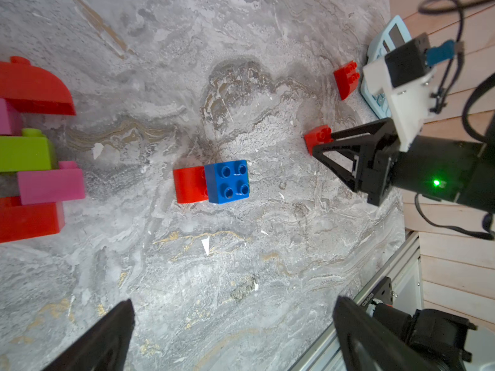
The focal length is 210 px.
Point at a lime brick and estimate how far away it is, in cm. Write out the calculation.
Location: (3, 153)
Opposite edges: (13, 136), (15, 171)
Span in pixels = sqrt((15 - 13)^2 + (171 - 136)^2) = 35 px
Real span ≈ 1.9 cm
Distance from the camera = focal length * real span / span in pixels = 210 * 1.9 / 35 = 11.4 cm
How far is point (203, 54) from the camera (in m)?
0.218
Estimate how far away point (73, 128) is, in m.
0.162
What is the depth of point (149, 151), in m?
0.192
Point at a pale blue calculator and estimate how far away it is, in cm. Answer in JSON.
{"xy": [395, 35], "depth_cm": 39.8}
